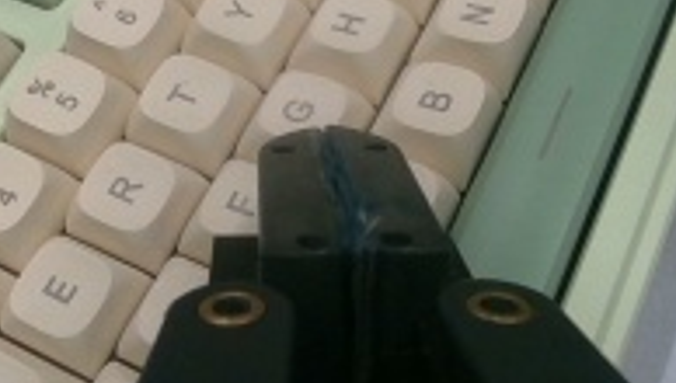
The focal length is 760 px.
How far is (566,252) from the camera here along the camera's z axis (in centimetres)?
11.1

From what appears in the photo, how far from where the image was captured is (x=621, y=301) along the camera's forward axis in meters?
0.112

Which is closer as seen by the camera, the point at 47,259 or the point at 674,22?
the point at 47,259

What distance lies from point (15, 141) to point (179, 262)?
3.6cm

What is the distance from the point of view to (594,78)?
4.82 inches

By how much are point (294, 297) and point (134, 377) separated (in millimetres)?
36

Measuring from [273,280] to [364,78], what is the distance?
53 mm

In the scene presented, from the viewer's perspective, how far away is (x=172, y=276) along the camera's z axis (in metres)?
0.111

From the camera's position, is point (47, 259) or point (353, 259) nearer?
point (353, 259)

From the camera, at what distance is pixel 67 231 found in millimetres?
118

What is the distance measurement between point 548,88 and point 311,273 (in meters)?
0.059

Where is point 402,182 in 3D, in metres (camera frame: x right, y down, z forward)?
(0.008, -0.001, 0.095)

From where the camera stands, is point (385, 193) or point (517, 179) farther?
point (517, 179)

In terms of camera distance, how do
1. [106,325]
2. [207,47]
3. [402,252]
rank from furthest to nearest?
[207,47]
[106,325]
[402,252]

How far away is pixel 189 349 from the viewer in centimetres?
6.9

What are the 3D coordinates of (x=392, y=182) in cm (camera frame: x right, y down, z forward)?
(0.6, -0.1, 9.5)

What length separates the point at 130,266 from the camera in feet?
0.370

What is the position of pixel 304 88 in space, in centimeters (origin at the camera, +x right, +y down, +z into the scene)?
(-0.6, -1.6, 12.4)

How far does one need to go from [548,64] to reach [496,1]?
1.4cm

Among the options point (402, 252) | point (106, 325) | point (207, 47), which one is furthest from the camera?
point (207, 47)

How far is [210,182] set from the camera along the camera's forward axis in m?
0.123

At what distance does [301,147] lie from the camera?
104mm

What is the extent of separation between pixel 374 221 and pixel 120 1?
0.236 feet
